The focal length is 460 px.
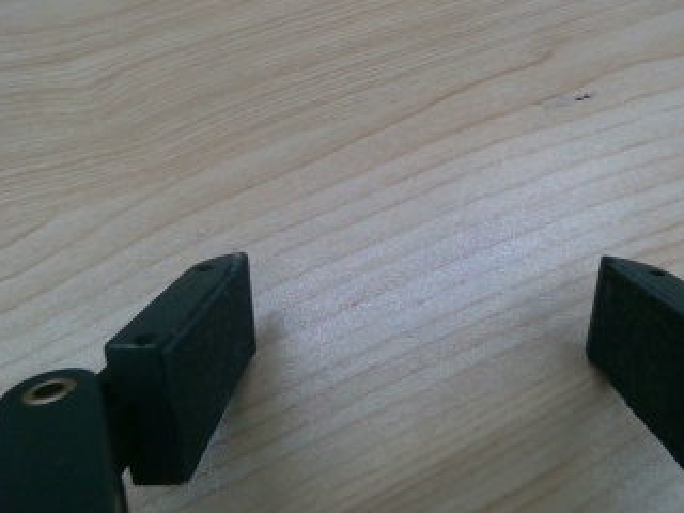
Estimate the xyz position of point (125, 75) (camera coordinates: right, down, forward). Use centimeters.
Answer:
(-6.9, -5.8, 15.2)

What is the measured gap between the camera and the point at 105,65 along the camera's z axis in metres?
0.155

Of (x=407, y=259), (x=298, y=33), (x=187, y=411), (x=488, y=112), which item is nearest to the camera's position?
(x=187, y=411)

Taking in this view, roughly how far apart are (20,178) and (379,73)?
0.109 meters

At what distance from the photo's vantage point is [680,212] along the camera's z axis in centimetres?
11.7

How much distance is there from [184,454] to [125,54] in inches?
5.57

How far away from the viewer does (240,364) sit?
0.283 ft

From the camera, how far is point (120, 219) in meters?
0.126

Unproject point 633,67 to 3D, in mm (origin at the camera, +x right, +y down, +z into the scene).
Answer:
(95, -62, 143)

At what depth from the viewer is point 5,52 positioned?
16.1 cm

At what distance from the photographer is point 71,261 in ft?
0.398

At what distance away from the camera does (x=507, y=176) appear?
0.412 feet

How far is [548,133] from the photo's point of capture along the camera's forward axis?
13.2 cm

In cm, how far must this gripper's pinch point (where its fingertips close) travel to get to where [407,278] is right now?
0.3

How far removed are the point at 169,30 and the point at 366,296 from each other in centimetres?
11.9

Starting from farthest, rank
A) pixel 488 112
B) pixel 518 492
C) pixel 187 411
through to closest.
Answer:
pixel 488 112 → pixel 518 492 → pixel 187 411

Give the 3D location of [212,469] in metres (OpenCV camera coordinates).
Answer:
(-0.026, 0.044, 0.097)

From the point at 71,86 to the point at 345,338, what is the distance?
0.121 m

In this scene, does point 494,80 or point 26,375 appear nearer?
point 26,375

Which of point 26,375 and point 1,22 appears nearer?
point 26,375

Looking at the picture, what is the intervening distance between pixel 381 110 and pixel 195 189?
0.059m

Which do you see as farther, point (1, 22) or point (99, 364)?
point (1, 22)

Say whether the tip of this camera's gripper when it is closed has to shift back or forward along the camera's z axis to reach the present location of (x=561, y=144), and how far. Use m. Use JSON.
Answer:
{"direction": "forward", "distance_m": 0.018}

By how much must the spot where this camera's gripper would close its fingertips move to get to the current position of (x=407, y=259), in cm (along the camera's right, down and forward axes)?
(-0.2, -0.6, 0.4)

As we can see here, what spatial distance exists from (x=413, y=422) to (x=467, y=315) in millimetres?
28

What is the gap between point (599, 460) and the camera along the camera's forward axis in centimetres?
9.2

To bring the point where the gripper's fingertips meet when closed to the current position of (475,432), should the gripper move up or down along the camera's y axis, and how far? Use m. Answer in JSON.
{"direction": "down", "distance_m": 0.031}
